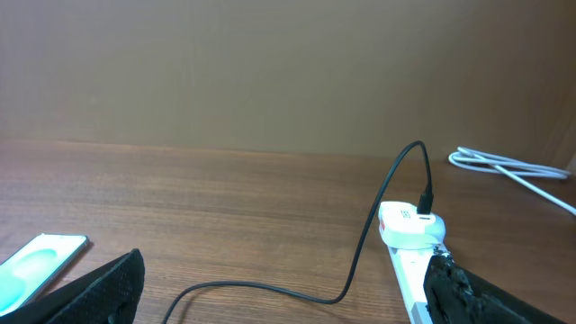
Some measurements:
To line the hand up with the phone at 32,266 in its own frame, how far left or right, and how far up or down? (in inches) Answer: 11.0 in to the left and 6.6 in down.
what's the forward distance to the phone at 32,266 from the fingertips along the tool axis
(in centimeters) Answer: 16.8 cm.
